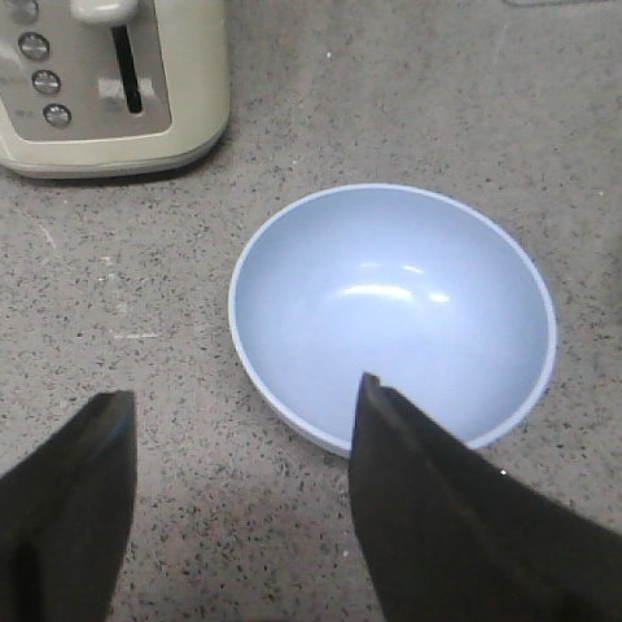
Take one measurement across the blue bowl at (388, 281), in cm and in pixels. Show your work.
True size ≈ 13.2 cm
Edge pixels: (231, 327), (552, 308)
Size in the image = √((552 - 231)² + (327 - 308)²) = 322 px
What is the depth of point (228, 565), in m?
0.264
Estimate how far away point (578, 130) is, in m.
0.398
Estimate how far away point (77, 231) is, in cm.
36.7
